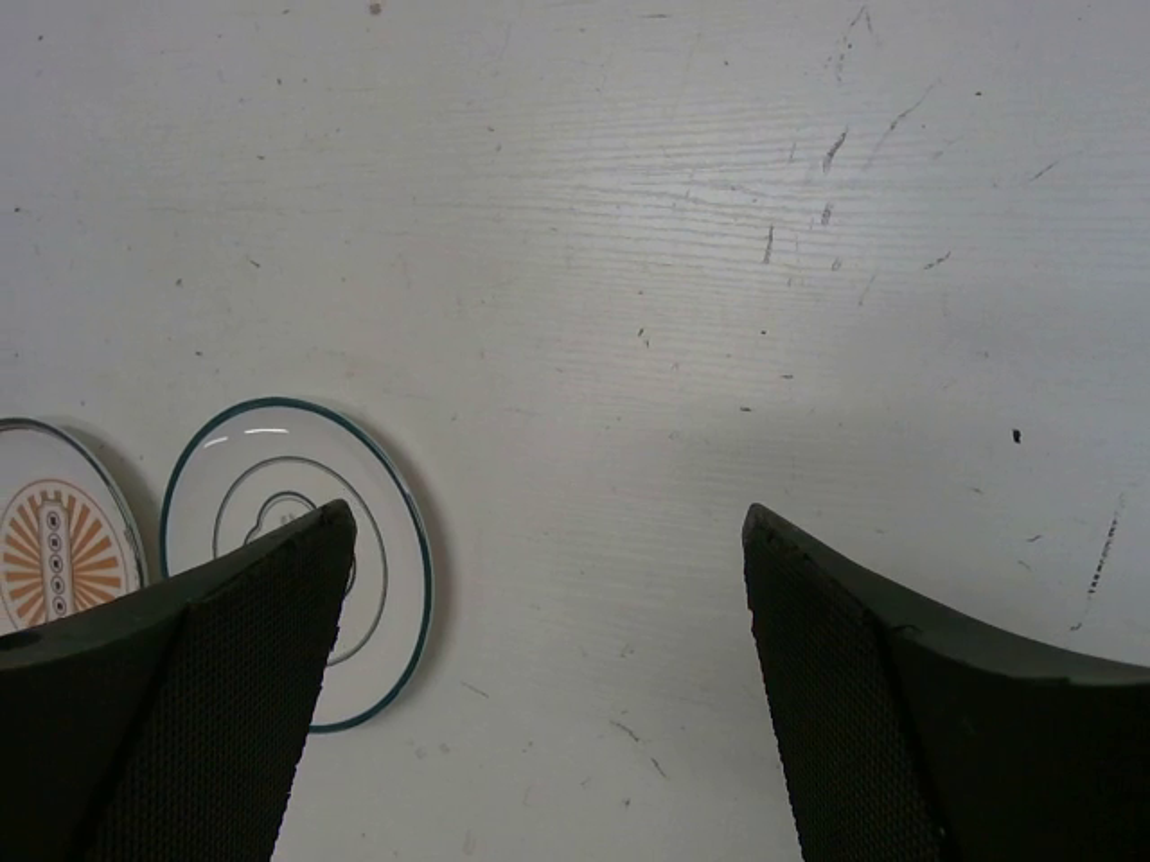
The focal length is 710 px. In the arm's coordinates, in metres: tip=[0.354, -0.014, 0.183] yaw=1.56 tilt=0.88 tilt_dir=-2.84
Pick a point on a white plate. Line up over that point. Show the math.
White plate: pixel (274, 458)
Where the gripper would land: (700, 457)
Gap right in the image ~ -0.239 m
Gap up in the image ~ -0.010 m
Image right, in the arm's axes = (cos(yaw), sin(yaw)) = (cos(1.56), sin(1.56)) = (0.011, 1.000)
Image up, in the arm's axes = (-sin(yaw), cos(yaw)) = (-1.000, 0.011)
Move = gap right * image right + gap up * image up = -0.239 * (0.011, 1.000) + (-0.010) * (-1.000, 0.011) = (0.007, -0.239) m
Goal = tip + move = (0.354, -0.014) + (0.007, -0.239) = (0.361, -0.253) m
Distance to move = sqrt(0.007**2 + (-0.239)**2) = 0.239 m
Already lined up (within 0.02 m)? 0.239 >= 0.02, so no
